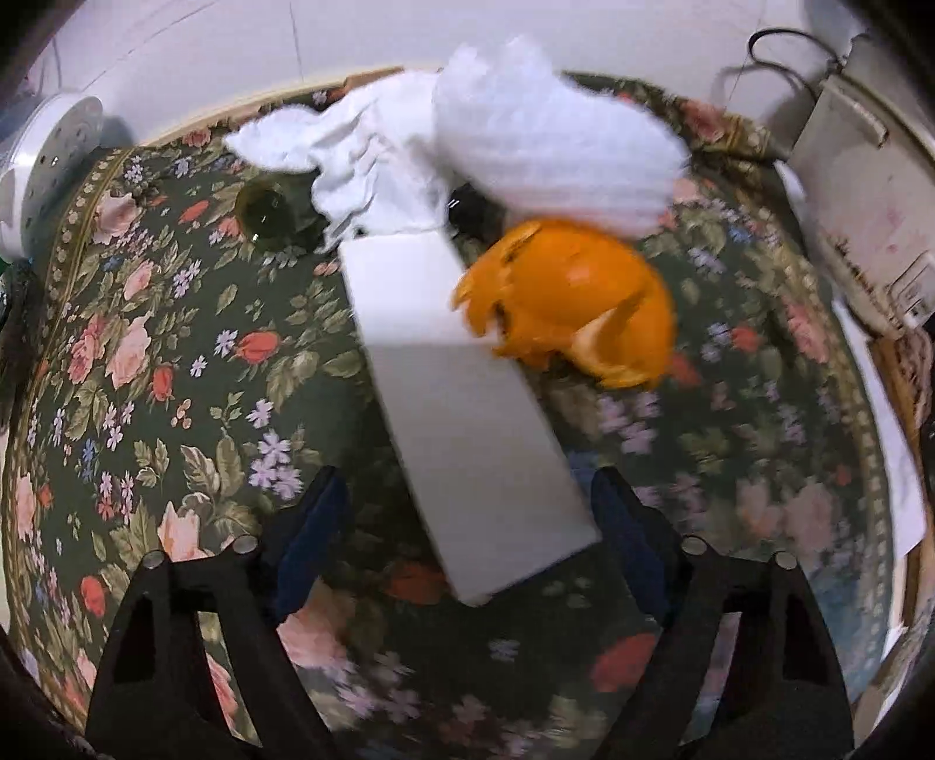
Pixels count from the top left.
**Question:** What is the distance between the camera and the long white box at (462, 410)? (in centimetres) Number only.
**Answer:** 11.9

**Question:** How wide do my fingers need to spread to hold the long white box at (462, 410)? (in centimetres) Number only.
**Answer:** 4.9

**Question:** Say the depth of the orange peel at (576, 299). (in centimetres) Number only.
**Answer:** 11.2

